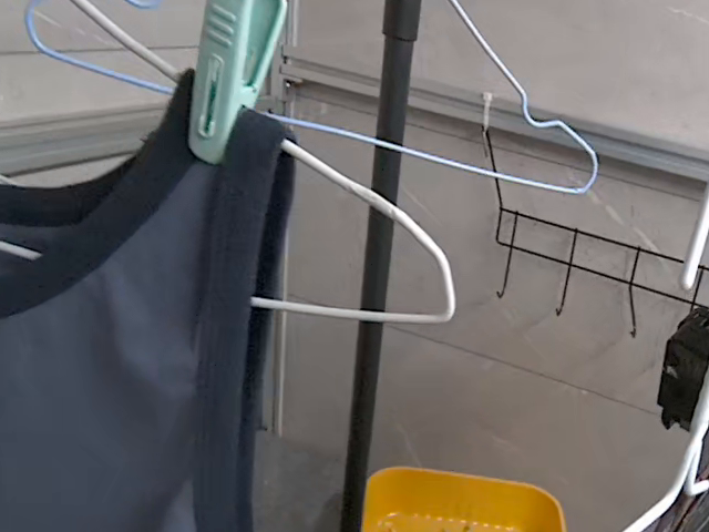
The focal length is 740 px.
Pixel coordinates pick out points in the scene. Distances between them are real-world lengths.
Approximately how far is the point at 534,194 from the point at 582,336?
171 mm

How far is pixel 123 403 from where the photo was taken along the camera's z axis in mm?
327

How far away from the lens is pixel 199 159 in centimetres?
29.8

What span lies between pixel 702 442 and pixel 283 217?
0.18 m

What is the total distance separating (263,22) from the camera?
284mm

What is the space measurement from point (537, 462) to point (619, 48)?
0.49 m

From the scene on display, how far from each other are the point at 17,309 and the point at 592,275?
673mm

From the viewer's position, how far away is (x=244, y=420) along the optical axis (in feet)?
1.05

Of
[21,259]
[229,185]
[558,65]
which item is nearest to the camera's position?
[229,185]

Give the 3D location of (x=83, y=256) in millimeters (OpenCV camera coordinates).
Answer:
(-99, 0, 318)

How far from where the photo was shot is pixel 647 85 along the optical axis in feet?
2.58

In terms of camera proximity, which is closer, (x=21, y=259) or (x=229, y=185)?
(x=229, y=185)

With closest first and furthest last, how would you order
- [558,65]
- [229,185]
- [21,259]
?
[229,185] → [21,259] → [558,65]

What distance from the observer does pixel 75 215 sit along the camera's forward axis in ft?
1.10

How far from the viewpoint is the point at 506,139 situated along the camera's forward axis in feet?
2.87

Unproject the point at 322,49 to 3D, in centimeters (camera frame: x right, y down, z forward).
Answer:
(-2.4, -23.3, 96.6)

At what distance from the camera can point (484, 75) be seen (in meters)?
0.88

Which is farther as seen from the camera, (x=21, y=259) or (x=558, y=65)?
(x=558, y=65)

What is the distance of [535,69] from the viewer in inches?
33.32

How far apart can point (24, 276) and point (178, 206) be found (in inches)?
2.78

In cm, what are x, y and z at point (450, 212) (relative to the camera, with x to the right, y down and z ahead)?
(12.6, -5.9, 93.8)

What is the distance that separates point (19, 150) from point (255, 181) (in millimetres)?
497
